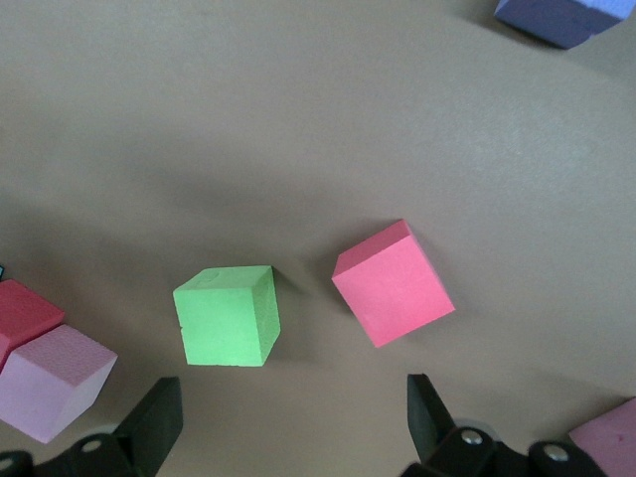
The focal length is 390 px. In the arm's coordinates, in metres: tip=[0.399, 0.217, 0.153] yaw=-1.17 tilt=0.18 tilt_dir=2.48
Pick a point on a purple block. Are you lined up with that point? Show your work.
Purple block: pixel (563, 22)
Where the gripper would land: (334, 274)
Error right in the picture ≈ 0.145 m
Error up in the picture ≈ 0.172 m
Picture right, in the arm's axes = (cos(yaw), sin(yaw)) = (cos(-1.17), sin(-1.17)) = (0.390, -0.921)
Picture up, in the arm's axes = (-sin(yaw), cos(yaw)) = (0.921, 0.390)
Move = error right · picture right + error up · picture up = 0.145 · (0.390, -0.921) + 0.172 · (0.921, 0.390) = (0.215, -0.066) m
Goal = tip + move = (0.399, 0.217) + (0.215, -0.066) = (0.614, 0.151) m
Distance to move = √(0.215² + (-0.066)²) = 0.225 m
Lined up (within 0.02 m)? 0.225 ≥ 0.02, so no
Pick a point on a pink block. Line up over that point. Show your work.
Pink block: pixel (385, 277)
Where the gripper would land: (334, 274)
Error right in the picture ≈ 0.040 m
Error up in the picture ≈ 0.016 m
Picture right, in the arm's axes = (cos(yaw), sin(yaw)) = (cos(-1.17), sin(-1.17)) = (0.390, -0.921)
Picture up, in the arm's axes = (-sin(yaw), cos(yaw)) = (0.921, 0.390)
Move = error right · picture right + error up · picture up = 0.040 · (0.390, -0.921) + 0.016 · (0.921, 0.390) = (0.030, -0.031) m
Goal = tip + move = (0.399, 0.217) + (0.030, -0.031) = (0.429, 0.186) m
Distance to move = √(0.030² + (-0.031)²) = 0.043 m
Lined up already (within 0.02 m)? 0.043 ≥ 0.02, so no
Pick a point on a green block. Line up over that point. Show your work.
Green block: pixel (226, 307)
Where the gripper would land: (334, 274)
Error right in the picture ≈ -0.070 m
Error up in the picture ≈ -0.008 m
Picture right, in the arm's axes = (cos(yaw), sin(yaw)) = (cos(-1.17), sin(-1.17)) = (0.390, -0.921)
Picture up, in the arm's axes = (-sin(yaw), cos(yaw)) = (0.921, 0.390)
Move = error right · picture right + error up · picture up = -0.070 · (0.390, -0.921) + (-0.008) · (0.921, 0.390) = (-0.035, 0.061) m
Goal = tip + move = (0.399, 0.217) + (-0.035, 0.061) = (0.364, 0.278) m
Distance to move = √((-0.035)² + 0.061²) = 0.070 m
Lined up already (within 0.02 m)? 0.070 ≥ 0.02, so no
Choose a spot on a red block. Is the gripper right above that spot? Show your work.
Red block: pixel (27, 315)
Where the gripper would land: (334, 274)
Error right in the picture ≈ -0.266 m
Error up in the picture ≈ -0.035 m
Picture right, in the arm's axes = (cos(yaw), sin(yaw)) = (cos(-1.17), sin(-1.17)) = (0.390, -0.921)
Picture up, in the arm's axes = (-sin(yaw), cos(yaw)) = (0.921, 0.390)
Move = error right · picture right + error up · picture up = -0.266 · (0.390, -0.921) + (-0.035) · (0.921, 0.390) = (-0.136, 0.231) m
Goal = tip + move = (0.399, 0.217) + (-0.136, 0.231) = (0.263, 0.448) m
Distance to move = √((-0.136)² + 0.231²) = 0.268 m
Lined up (within 0.02 m)? 0.268 ≥ 0.02, so no
